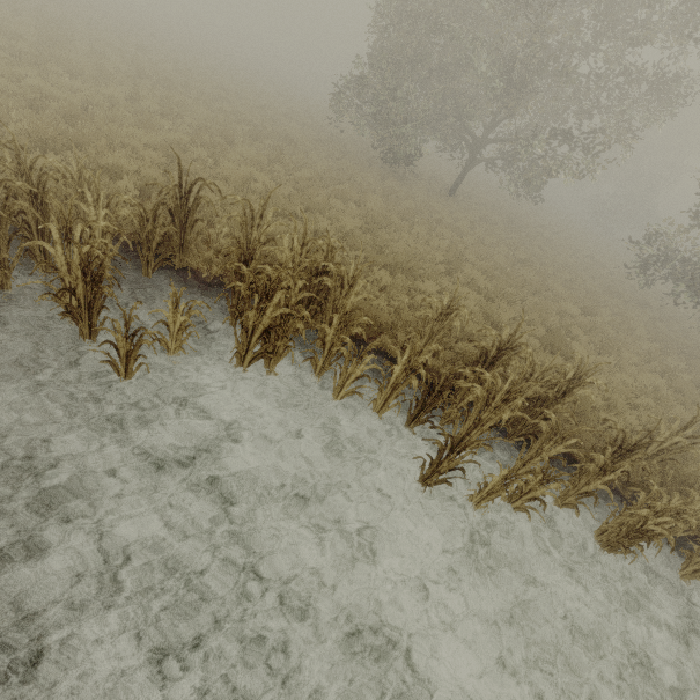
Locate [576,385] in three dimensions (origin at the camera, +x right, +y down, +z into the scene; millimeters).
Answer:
(3487, 552, 5723)

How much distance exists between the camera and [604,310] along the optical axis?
14867mm

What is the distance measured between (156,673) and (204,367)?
349 cm

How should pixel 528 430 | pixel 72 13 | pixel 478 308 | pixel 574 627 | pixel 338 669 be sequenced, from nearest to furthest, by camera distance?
1. pixel 338 669
2. pixel 574 627
3. pixel 528 430
4. pixel 478 308
5. pixel 72 13

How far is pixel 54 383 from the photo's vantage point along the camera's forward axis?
4.40m

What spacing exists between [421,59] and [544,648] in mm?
20935

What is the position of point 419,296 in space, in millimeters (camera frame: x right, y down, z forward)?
(1647, -1264, 8813)

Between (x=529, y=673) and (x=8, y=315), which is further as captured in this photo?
(x=8, y=315)

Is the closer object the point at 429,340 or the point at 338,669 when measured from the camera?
the point at 338,669

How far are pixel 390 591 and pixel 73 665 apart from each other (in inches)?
116

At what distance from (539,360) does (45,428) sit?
918cm

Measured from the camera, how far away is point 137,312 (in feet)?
18.9

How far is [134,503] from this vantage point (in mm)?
3819

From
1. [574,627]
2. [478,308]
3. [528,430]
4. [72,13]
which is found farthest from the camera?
[72,13]

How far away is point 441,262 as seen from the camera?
12.4 m

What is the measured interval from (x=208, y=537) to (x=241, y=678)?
1.23 m

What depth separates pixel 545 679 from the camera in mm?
4121

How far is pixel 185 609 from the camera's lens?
132 inches

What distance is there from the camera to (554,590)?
4.96m

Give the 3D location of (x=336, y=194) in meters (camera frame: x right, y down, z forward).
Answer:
(-0.49, -5.46, 13.05)

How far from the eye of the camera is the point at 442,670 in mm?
3815

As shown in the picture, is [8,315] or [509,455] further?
[509,455]
